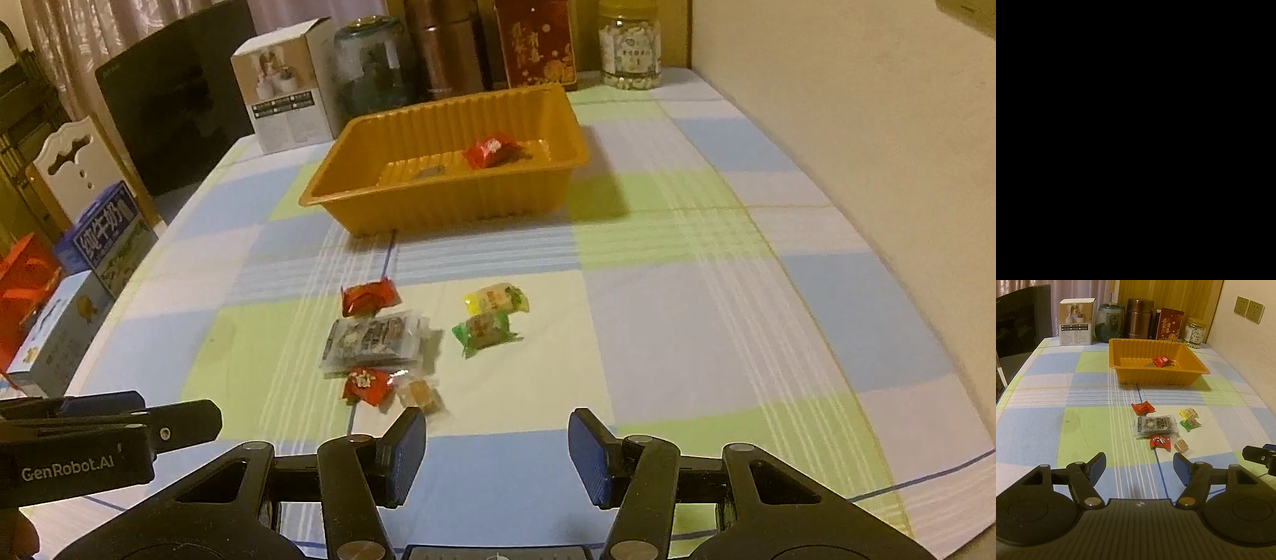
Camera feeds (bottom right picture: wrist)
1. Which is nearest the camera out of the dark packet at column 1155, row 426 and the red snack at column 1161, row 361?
the dark packet
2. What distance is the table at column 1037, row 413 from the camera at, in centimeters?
30.9 centimeters
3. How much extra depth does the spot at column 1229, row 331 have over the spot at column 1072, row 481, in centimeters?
50.0 centimeters
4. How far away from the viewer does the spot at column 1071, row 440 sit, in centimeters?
28.0 centimeters
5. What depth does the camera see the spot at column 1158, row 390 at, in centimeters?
41.4 centimeters
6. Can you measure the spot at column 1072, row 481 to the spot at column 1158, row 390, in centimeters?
36.6 centimeters
